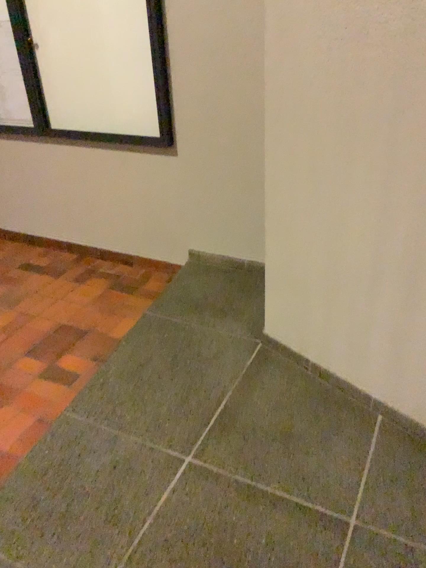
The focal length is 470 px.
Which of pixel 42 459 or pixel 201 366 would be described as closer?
pixel 42 459

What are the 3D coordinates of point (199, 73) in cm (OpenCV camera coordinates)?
(-6, -107, 246)

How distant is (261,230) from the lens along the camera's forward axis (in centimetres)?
277

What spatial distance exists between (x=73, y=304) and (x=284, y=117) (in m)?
1.83

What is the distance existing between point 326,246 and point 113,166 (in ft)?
5.76

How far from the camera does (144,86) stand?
2.64 metres

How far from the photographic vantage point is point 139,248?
3.24m

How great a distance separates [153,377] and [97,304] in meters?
0.99

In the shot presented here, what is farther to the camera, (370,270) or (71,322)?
(71,322)

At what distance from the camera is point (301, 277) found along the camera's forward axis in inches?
75.6

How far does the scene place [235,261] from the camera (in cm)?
290

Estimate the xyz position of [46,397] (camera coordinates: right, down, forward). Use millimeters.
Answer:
(-781, 563, 2234)

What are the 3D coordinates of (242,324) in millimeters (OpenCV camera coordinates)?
(151, 234, 2404)

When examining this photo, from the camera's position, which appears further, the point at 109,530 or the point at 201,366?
the point at 201,366

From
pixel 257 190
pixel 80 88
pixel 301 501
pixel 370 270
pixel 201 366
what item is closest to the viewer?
pixel 301 501

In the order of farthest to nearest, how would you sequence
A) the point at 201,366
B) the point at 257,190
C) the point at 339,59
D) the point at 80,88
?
the point at 80,88, the point at 257,190, the point at 201,366, the point at 339,59

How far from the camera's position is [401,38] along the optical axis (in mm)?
1271

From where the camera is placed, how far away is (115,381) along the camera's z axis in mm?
2070

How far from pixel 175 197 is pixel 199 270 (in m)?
0.48

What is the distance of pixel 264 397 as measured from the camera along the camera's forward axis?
1949 millimetres

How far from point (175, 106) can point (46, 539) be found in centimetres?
213

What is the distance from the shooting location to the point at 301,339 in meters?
2.05

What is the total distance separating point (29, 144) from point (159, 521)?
2.69 metres
